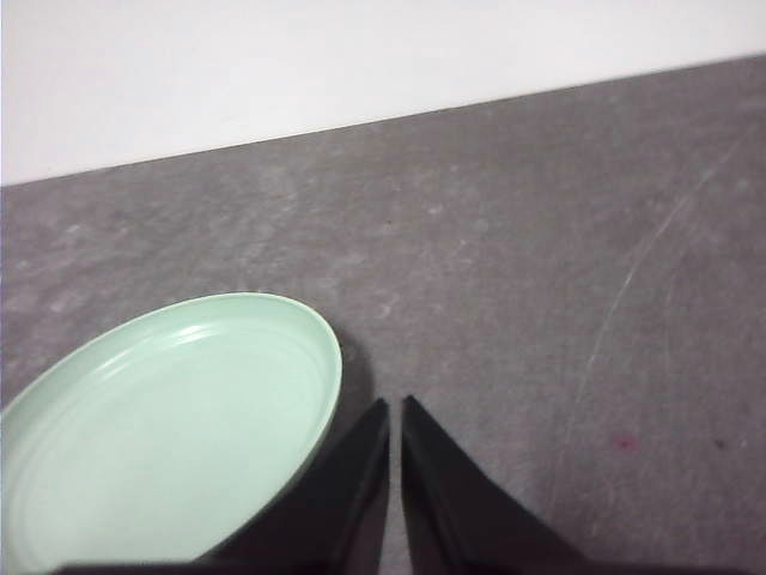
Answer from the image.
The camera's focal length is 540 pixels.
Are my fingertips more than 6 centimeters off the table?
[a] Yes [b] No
a

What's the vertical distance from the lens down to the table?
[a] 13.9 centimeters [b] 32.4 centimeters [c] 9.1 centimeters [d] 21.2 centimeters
d

